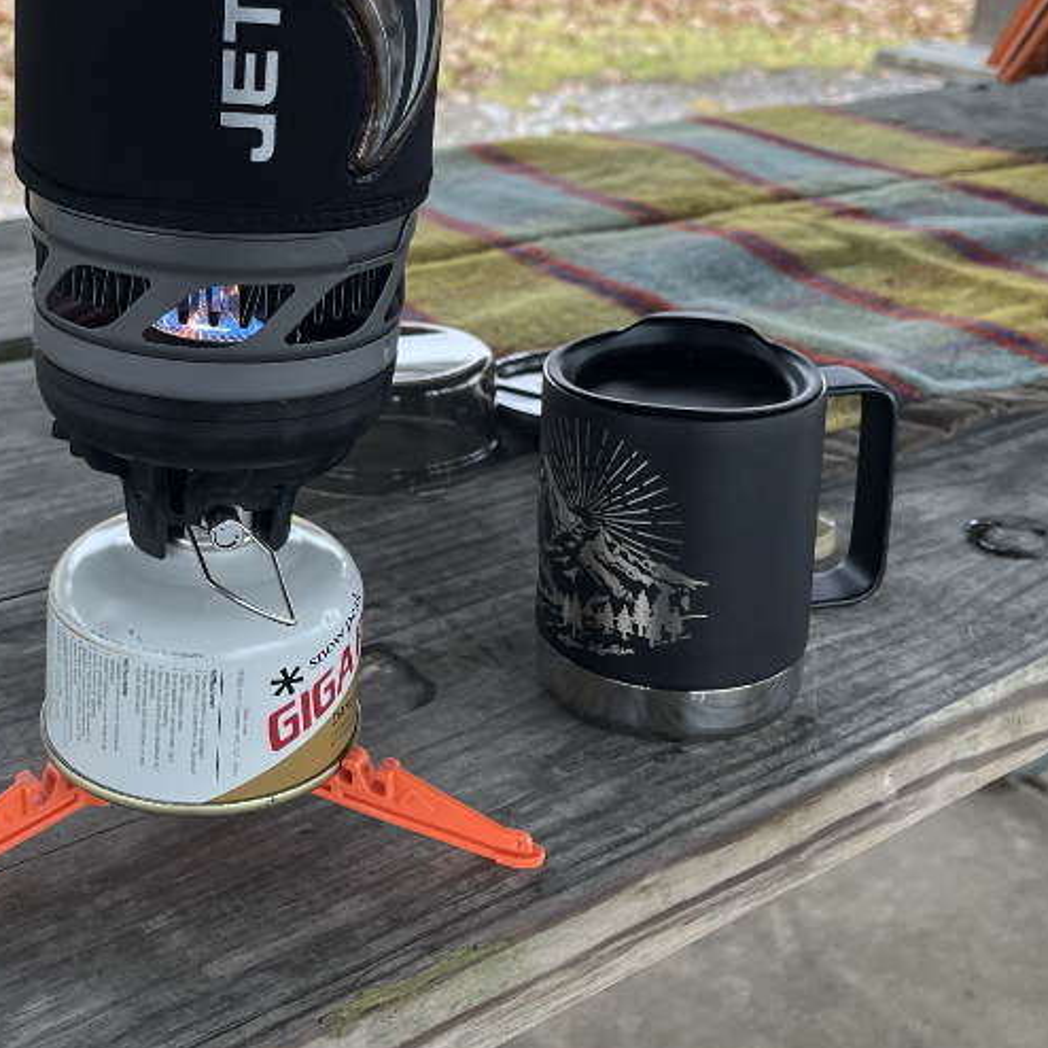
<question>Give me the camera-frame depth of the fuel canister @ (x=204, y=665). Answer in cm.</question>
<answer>57.0</answer>
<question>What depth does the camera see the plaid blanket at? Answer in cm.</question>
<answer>112.1</answer>
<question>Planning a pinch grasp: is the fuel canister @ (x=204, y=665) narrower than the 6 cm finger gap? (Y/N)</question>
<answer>N</answer>
